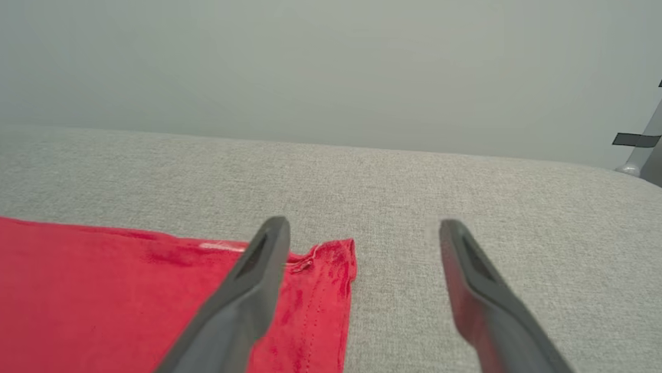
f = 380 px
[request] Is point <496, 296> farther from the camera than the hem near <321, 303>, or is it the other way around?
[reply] hem near <321, 303>
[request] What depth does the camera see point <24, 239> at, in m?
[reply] 0.227
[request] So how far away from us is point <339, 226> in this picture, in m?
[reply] 0.249
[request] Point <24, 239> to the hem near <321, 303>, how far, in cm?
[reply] 18.2
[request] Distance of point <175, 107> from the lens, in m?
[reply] 0.602
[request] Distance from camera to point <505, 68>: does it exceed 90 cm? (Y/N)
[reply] N.
